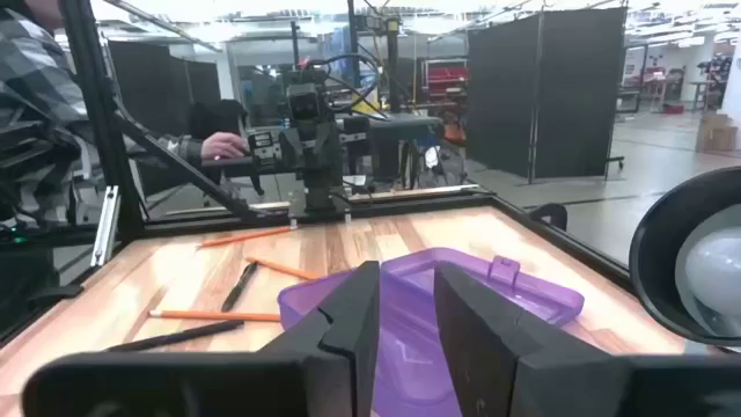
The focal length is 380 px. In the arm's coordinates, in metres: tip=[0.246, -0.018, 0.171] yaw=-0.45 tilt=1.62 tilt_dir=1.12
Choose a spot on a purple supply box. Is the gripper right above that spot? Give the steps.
Purple supply box: at (412, 386)
Where the gripper would land: below the image
Gap right in the image ≈ 0.023 m
Gap up in the image ≈ 0.168 m
Image right, in the arm's axes = (cos(yaw), sin(yaw)) = (cos(-0.45), sin(-0.45)) = (0.900, -0.435)
Image up, in the arm's axes = (-sin(yaw), cos(yaw)) = (0.435, 0.900)
Move = gap right * image right + gap up * image up = 0.023 * (0.900, -0.435) + 0.168 * (0.435, 0.900) = (0.094, 0.141) m
New position = tip + move = (0.246, -0.018) + (0.094, 0.141) = (0.340, 0.123) m
Length of the move = sqrt(0.094^2 + 0.141^2) = 0.169 m
Lined up (within 0.02 m)? 0.169 >= 0.02, so no
